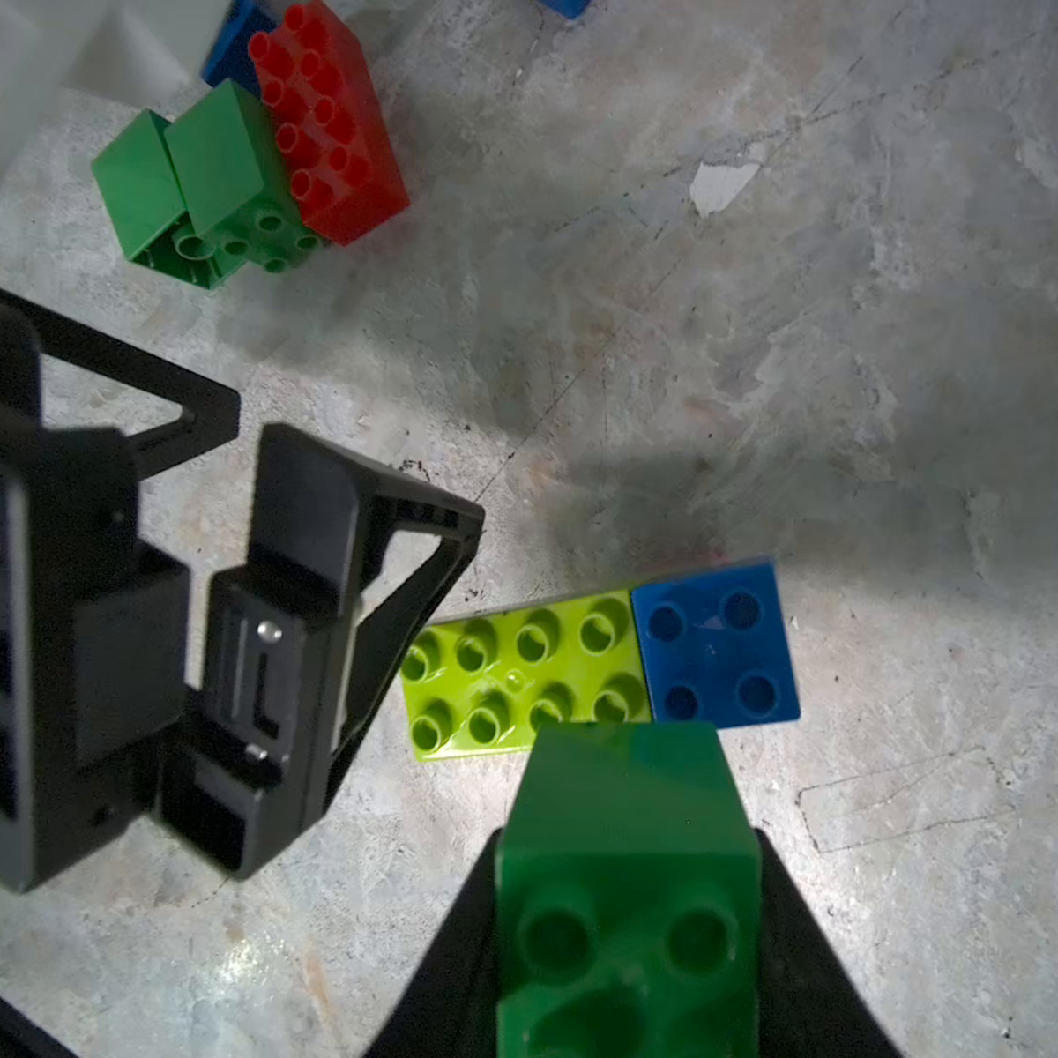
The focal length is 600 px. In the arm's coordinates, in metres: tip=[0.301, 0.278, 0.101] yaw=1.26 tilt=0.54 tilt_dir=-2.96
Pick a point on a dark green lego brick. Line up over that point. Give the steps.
Dark green lego brick: at (622, 825)
Where the gripper would land: (618, 862)
Gap right in the image ≈ 0.006 m
Gap up in the image ≈ 0.014 m
Image right, in the arm's axes = (cos(yaw), sin(yaw)) = (cos(1.26), sin(1.26)) = (0.306, 0.952)
Image up, in the arm's axes = (-sin(yaw), cos(yaw)) = (-0.952, 0.306)
Move = gap right × image right + gap up × image up = 0.006 × (0.306, 0.952) + 0.014 × (-0.952, 0.306) = (-0.011, 0.010) m
New position = tip + move = (0.301, 0.278) + (-0.011, 0.010) = (0.290, 0.288) m
Length of the move = √((-0.011)² + 0.010²) = 0.015 m
Lined up already (within 0.02 m)? 0.015 < 0.02, so yes
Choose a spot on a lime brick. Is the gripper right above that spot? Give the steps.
Lime brick: at (522, 674)
Where the gripper would land: (618, 862)
Gap right in the image ≈ -0.036 m
Gap up in the image ≈ 0.017 m
Image right, in the arm's axes = (cos(yaw), sin(yaw)) = (cos(1.26), sin(1.26)) = (0.306, 0.952)
Image up, in the arm's axes = (-sin(yaw), cos(yaw)) = (-0.952, 0.306)
Move = gap right × image right + gap up × image up = -0.036 × (0.306, 0.952) + 0.017 × (-0.952, 0.306) = (-0.027, -0.029) m
New position = tip + move = (0.301, 0.278) + (-0.027, -0.029) = (0.274, 0.249) m
Length of the move = √((-0.027)² + (-0.029)²) = 0.040 m
Lined up (within 0.02 m)? 0.040 ≥ 0.02, so no
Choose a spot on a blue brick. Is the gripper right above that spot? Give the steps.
Blue brick: at (714, 645)
Where the gripper would land: (618, 862)
Gap right in the image ≈ 0.011 m
Gap up in the image ≈ 0.025 m
Image right, in the arm's axes = (cos(yaw), sin(yaw)) = (cos(1.26), sin(1.26)) = (0.306, 0.952)
Image up, in the arm's axes = (-sin(yaw), cos(yaw)) = (-0.952, 0.306)
Move = gap right × image right + gap up × image up = 0.011 × (0.306, 0.952) + 0.025 × (-0.952, 0.306) = (-0.020, 0.018) m
New position = tip + move = (0.301, 0.278) + (-0.020, 0.018) = (0.281, 0.296) m
Length of the move = √((-0.020)² + 0.018²) = 0.027 m
Lined up (within 0.02 m)? 0.027 ≥ 0.02, so no
